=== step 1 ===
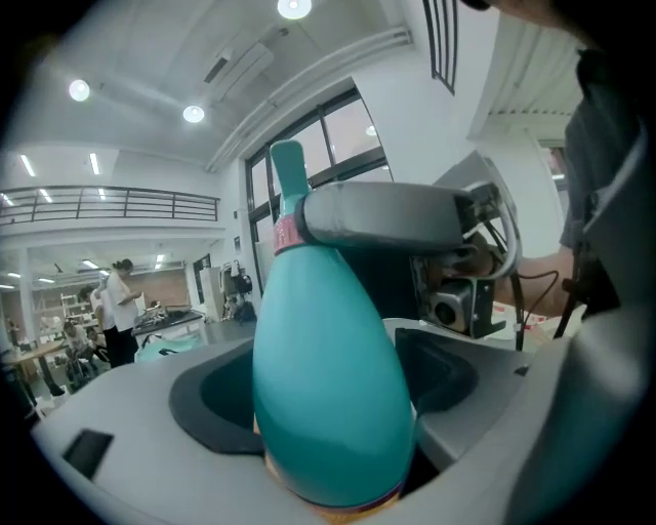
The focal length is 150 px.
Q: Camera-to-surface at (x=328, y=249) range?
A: 7.8 cm.
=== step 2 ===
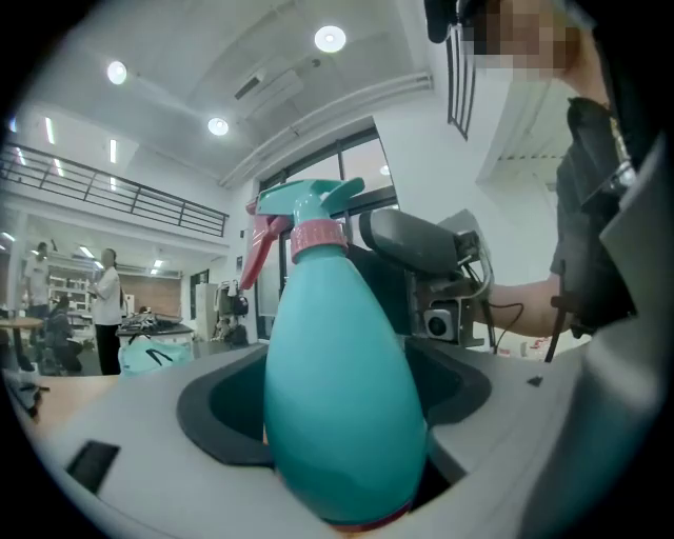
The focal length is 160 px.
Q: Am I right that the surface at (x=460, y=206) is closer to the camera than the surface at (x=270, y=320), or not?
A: Yep.
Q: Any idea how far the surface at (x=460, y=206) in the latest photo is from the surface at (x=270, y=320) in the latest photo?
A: 297.0 cm.
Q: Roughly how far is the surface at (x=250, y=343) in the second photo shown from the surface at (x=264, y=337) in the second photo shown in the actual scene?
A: 36.5 cm.
